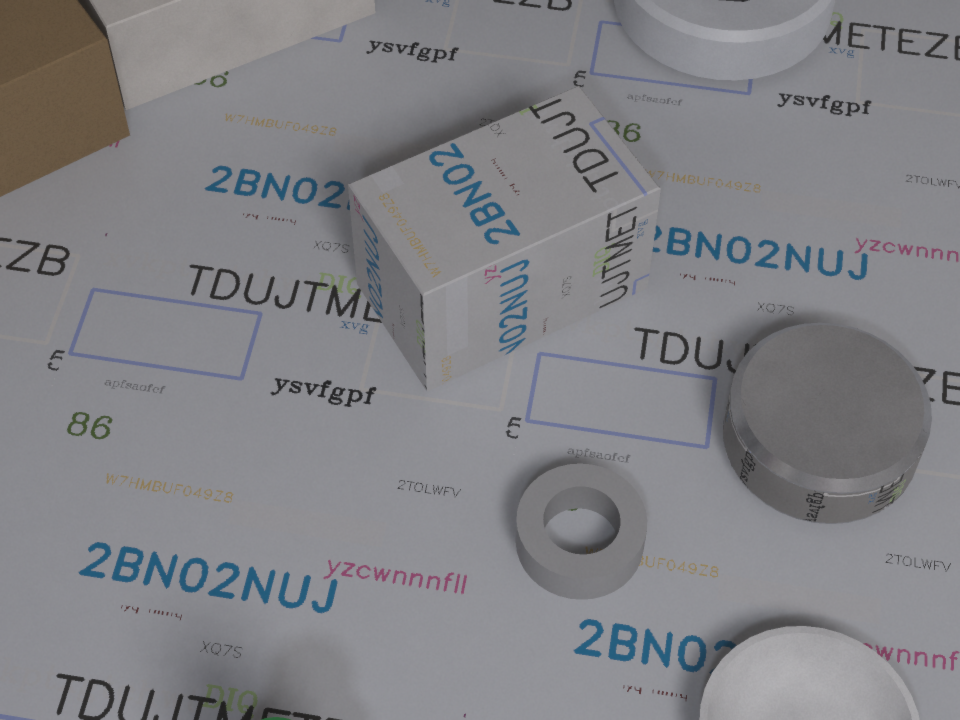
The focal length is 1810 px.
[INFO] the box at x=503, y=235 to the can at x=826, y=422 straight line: 15.6 centimetres
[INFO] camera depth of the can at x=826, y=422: 75.8 centimetres
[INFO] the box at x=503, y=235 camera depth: 76.3 centimetres
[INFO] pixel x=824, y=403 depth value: 76.3 centimetres
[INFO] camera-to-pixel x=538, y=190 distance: 77.6 centimetres
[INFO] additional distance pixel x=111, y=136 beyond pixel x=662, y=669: 14.8 centimetres
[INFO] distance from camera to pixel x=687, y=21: 88.5 centimetres
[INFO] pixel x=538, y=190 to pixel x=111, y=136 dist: 23.3 centimetres
